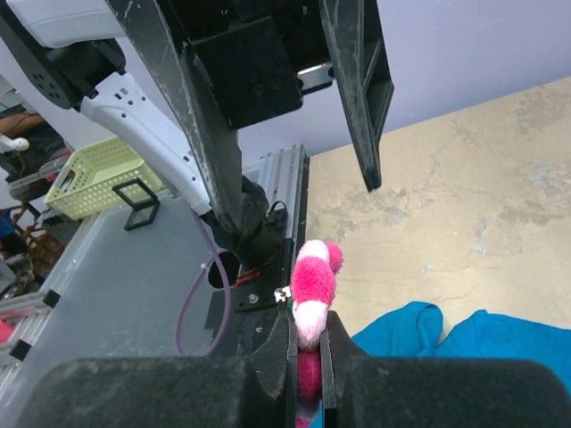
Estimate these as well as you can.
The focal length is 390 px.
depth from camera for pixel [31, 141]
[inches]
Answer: Its depth is about 60.5in.
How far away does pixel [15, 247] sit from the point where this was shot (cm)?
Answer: Pixel [15, 247] sits about 127.1cm away.
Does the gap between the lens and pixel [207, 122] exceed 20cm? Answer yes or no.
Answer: No
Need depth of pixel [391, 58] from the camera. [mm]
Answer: That's 673mm.
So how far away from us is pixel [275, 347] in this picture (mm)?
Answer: Depth: 98mm.
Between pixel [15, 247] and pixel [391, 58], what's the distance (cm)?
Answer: roughly 125.0cm
